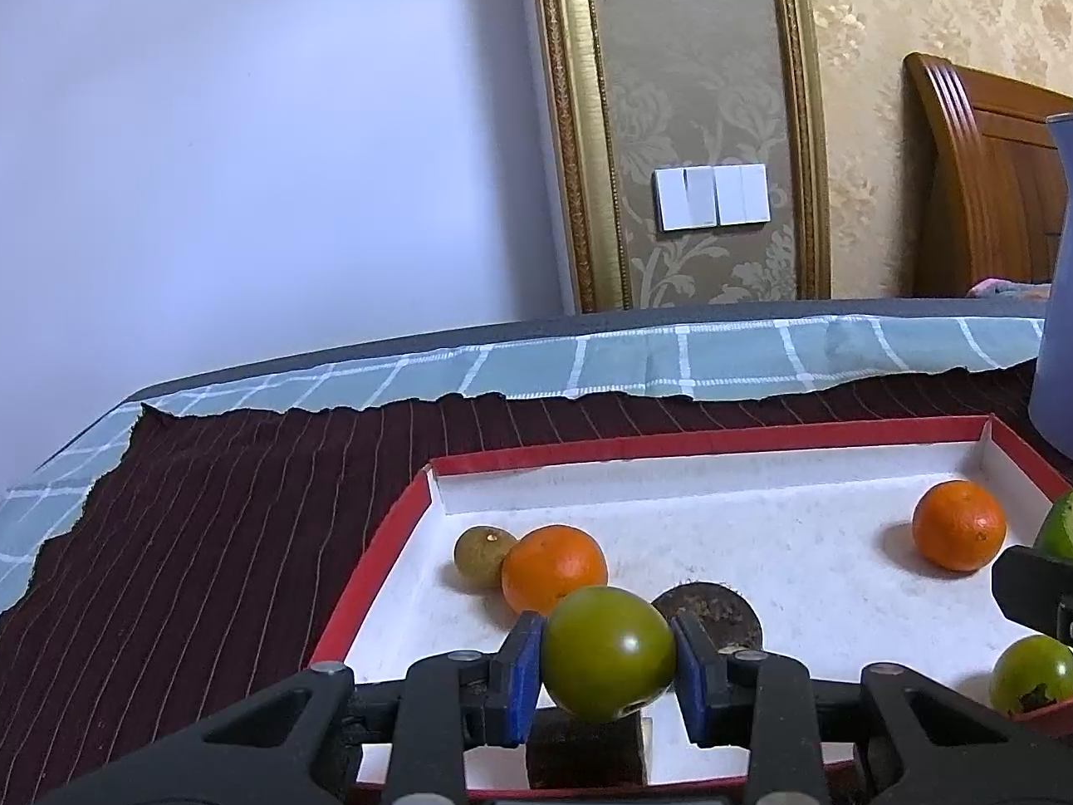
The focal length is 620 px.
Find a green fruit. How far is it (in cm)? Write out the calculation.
Position in the image: (610, 653)
Opposite edges: (608, 586), (608, 721)
Span in pixels = 721 − 586 = 135 px
Actual span ≈ 3.1 cm
Depth = focal length × actual span ÷ span in pixels = 620 × 3.1 ÷ 135 = 14.2 cm
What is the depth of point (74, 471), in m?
0.478
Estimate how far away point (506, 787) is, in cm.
18.6
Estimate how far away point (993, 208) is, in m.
0.853
